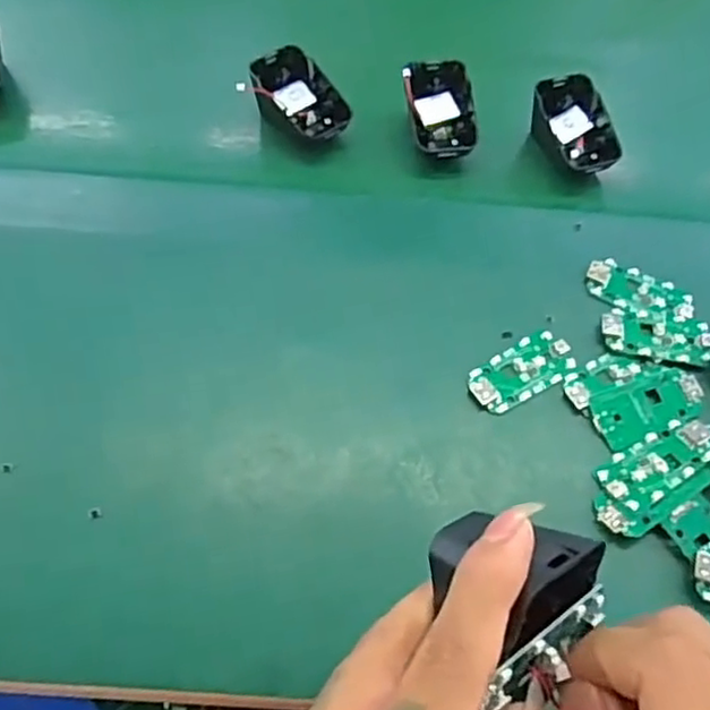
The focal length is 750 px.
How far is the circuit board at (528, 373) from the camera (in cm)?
41.5
